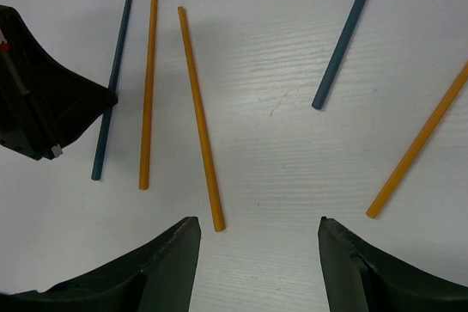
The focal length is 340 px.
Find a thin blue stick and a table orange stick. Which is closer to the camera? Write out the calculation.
Thin blue stick: pixel (327, 80), depth ≈ 22.9 cm
Table orange stick: pixel (219, 223), depth ≈ 27.4 cm
Compare the depths: 22.9 < 27.4
Answer: thin blue stick
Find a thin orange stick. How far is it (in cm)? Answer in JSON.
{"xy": [148, 93], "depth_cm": 29.7}
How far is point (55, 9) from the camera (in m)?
0.343
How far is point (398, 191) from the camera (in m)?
0.219
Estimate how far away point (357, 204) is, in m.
0.230
